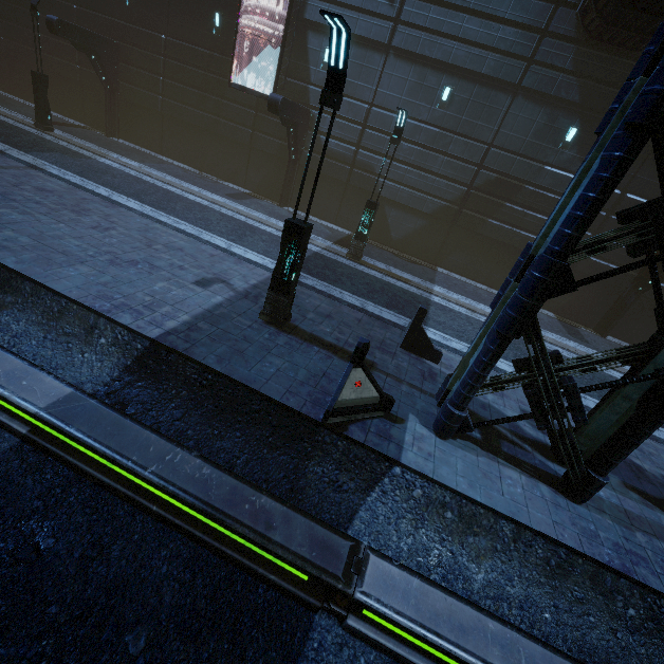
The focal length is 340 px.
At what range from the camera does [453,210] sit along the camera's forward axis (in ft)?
55.9

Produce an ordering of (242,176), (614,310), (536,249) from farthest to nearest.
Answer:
1. (242,176)
2. (614,310)
3. (536,249)

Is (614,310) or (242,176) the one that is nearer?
(614,310)

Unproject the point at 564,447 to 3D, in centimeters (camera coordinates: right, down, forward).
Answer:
(404, 201, 591)

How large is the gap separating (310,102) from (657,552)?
20244 mm

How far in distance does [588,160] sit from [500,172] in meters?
12.7

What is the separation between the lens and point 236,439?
598 centimetres

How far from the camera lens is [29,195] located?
33.3ft

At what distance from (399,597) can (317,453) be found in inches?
91.5

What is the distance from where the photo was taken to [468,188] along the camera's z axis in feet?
55.2

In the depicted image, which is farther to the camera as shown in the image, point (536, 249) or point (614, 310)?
point (614, 310)

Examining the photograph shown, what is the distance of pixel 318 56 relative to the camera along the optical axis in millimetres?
16405

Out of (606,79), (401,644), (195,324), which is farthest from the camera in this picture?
(606,79)

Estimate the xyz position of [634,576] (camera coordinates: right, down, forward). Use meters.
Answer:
(4.64, 3.75, 5.22)

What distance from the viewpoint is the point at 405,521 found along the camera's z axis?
558cm

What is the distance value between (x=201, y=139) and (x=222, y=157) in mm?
1625

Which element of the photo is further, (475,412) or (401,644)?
(475,412)

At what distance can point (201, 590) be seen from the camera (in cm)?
433

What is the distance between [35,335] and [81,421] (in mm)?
2950

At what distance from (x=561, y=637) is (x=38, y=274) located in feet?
36.9

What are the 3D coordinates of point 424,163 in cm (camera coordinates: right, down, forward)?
(453, -828, 1660)

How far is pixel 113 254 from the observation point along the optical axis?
342 inches

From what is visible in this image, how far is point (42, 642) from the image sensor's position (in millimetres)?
3554
